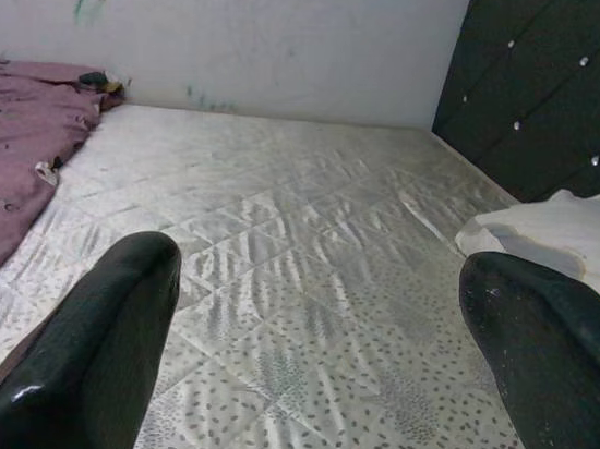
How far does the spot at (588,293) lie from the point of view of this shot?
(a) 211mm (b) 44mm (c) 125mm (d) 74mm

d

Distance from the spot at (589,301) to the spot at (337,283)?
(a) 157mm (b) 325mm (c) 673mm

c

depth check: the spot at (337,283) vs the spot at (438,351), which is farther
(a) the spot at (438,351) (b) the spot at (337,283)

b

